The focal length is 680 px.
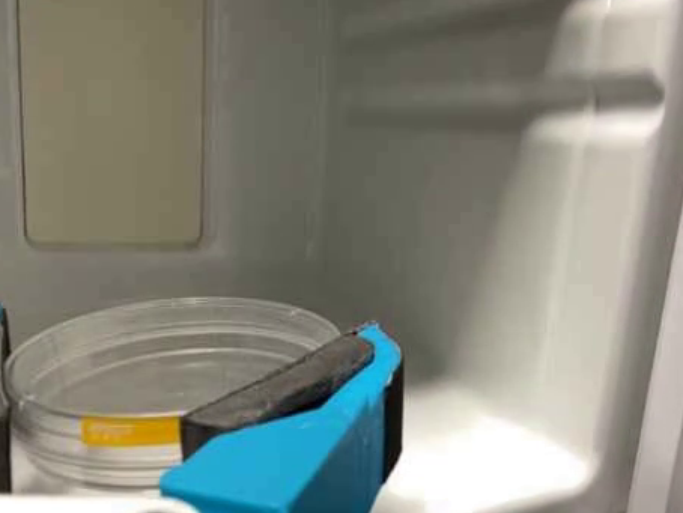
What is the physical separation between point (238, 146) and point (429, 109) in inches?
5.60

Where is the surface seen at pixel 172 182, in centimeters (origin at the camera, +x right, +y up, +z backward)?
(-10.5, 4.6, -42.9)

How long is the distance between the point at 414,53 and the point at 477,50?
2.24 inches

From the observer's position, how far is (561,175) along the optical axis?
0.854 ft

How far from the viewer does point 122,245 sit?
42.5cm

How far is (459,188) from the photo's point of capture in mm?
325

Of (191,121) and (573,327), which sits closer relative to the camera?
(573,327)

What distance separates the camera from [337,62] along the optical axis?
17.19 inches

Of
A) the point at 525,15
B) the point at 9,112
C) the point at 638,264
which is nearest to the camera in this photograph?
the point at 638,264

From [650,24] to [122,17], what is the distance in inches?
11.55

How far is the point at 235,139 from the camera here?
437mm

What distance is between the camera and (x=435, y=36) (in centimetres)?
34.4

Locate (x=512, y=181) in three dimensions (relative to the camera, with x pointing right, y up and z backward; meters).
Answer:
(0.073, 0.032, -0.289)

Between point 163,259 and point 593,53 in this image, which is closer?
point 593,53

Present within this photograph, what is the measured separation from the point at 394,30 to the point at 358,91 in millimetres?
47

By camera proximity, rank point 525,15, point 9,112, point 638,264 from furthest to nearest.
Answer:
point 9,112, point 525,15, point 638,264

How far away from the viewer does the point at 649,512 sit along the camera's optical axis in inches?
9.44

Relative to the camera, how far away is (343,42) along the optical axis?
0.43 meters

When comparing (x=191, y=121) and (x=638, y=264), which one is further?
(x=191, y=121)

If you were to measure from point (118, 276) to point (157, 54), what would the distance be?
0.14 m

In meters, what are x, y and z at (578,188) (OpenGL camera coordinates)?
(0.089, 0.025, -0.252)

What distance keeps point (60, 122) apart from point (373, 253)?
0.19 meters

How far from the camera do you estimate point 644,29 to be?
0.23 metres
